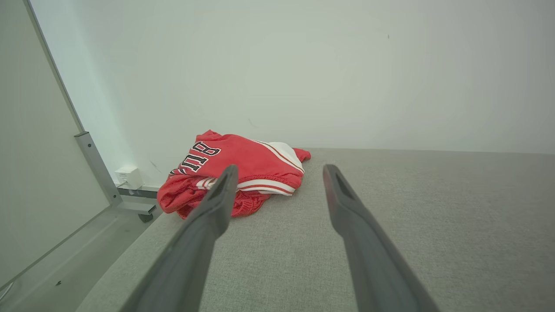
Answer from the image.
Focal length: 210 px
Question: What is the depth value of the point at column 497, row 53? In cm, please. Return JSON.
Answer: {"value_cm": 49.2}

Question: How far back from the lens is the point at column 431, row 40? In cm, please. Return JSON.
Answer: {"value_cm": 51.7}

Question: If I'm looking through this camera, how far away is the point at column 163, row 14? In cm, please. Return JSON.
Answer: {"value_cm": 63.6}

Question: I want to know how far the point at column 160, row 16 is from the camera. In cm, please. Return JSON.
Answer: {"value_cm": 64.1}

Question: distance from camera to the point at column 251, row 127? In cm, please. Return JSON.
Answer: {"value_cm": 71.0}

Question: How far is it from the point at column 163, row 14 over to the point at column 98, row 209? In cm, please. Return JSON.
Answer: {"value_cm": 72.9}

